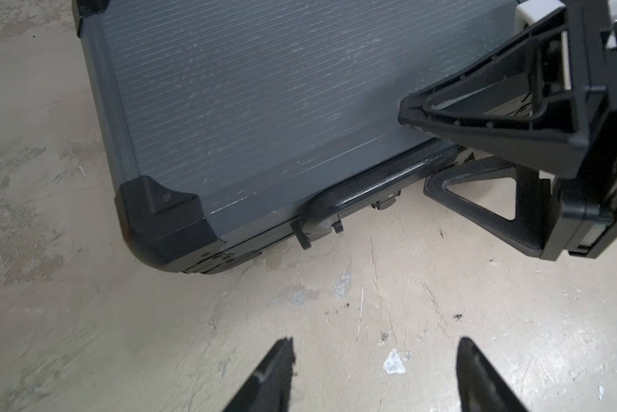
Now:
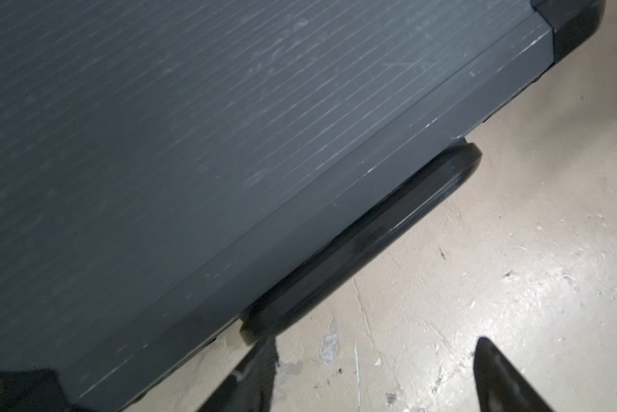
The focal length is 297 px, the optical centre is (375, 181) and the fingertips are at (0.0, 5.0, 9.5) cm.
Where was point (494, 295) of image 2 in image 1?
[479, 274]
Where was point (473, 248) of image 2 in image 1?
[466, 234]
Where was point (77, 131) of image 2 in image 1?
[238, 71]
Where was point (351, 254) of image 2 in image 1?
[382, 176]
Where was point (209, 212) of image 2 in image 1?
[305, 129]
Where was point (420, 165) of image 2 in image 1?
[436, 135]
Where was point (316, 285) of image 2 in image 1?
[356, 195]
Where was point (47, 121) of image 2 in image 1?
[223, 63]
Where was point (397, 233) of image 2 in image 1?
[412, 174]
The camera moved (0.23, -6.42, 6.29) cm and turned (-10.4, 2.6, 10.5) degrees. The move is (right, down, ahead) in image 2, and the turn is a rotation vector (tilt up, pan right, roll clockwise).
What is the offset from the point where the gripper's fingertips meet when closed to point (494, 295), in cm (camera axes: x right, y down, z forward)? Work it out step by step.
In image 1: (479, 274)
Lens distortion: small
Corrected for the turn = (479, 274) rotated by (10.4, -2.6, -10.5) degrees = (471, 199)
Shift in y = 199 − 295 = -96 px
Pixels from centre = 199 − 181 = 18 px
Depth = (focal length × move down − pixels from centre × move ahead) / shift = (297 × (-6.42) − 18 × 6.29) / (-96) = (-1906.74 − 113.22) / (-96) = -2019.96 / (-96) = 21.0 cm
Right of the camera ≈ 8.4 cm
Down from the camera ≈ 7.5 cm
Offset = (right, down, depth) − fingertips = (8.4, 7.5, 21.0) − (0.0, 5.0, 9.5) = (8.4, 2.5, 11.5) cm
Between the fingers? no
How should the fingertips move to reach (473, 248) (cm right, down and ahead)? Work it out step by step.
In image 1: (466, 234)
Lens distortion: small
Corrected for the turn = (466, 234) rotated by (10.4, -2.6, -10.5) degrees = (454, 164)
Shift in y = 164 − 248 = -84 px
Pixels from centre = 164 − 181 = -17 px
Depth = (focal length × move down − pixels from centre × move ahead) / shift = (297 × (-6.42) − (-17) × 6.29) / (-84) = (-1906.74 − (-106.93)) / (-84) = -1799.81 / (-84) = 21.4 cm
Right of the camera ≈ 7.1 cm
Down from the camera ≈ 4.5 cm
Offset = (right, down, depth) − fingertips = (7.1, 4.5, 21.4) − (0.0, 5.0, 9.5) = (7.1, -0.5, 11.9) cm
Between the fingers? no
